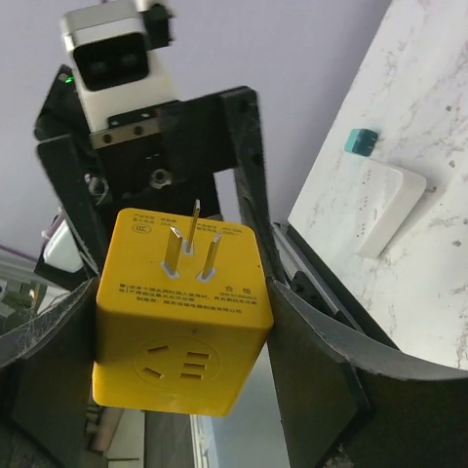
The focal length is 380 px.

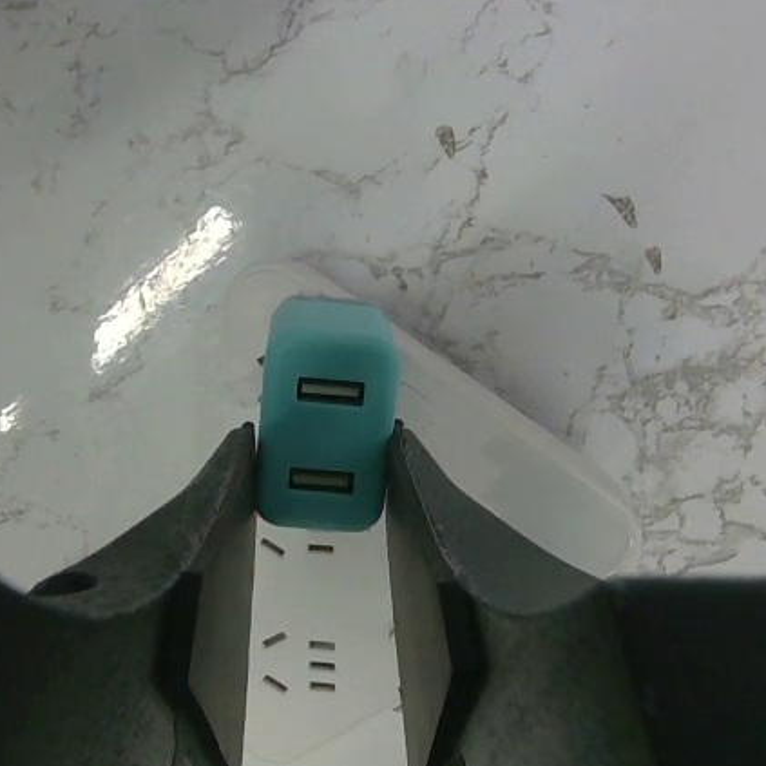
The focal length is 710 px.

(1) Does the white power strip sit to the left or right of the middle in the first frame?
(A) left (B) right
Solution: B
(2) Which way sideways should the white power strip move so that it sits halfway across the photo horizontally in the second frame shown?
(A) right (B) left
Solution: B
